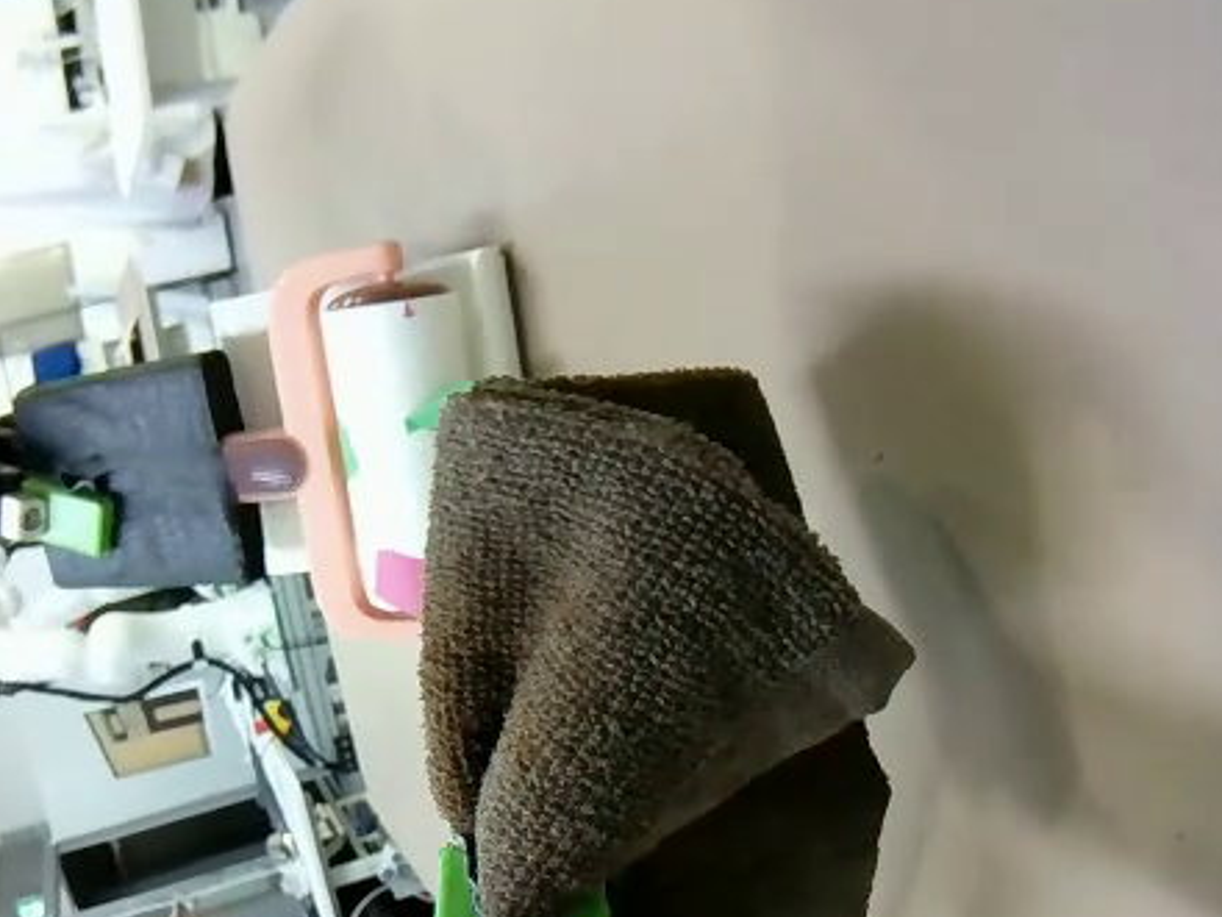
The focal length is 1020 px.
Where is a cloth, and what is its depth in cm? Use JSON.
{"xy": [665, 668], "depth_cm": 12.7}
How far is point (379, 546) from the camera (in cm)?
33.5
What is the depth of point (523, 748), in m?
0.132
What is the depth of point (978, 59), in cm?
13.9
